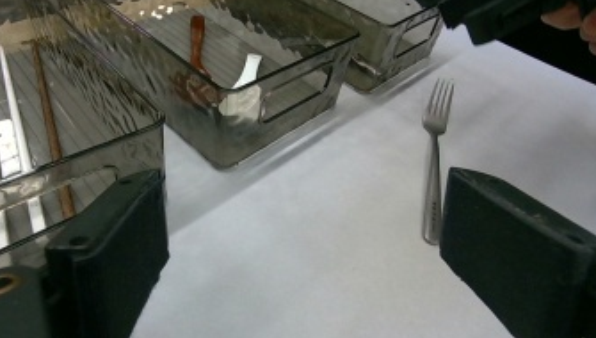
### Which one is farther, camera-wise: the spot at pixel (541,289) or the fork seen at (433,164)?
the fork seen at (433,164)

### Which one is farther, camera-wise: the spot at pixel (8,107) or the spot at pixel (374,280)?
the spot at pixel (8,107)

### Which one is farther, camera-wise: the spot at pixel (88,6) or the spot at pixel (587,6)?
the spot at pixel (88,6)

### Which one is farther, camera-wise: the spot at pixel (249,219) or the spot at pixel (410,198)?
the spot at pixel (410,198)

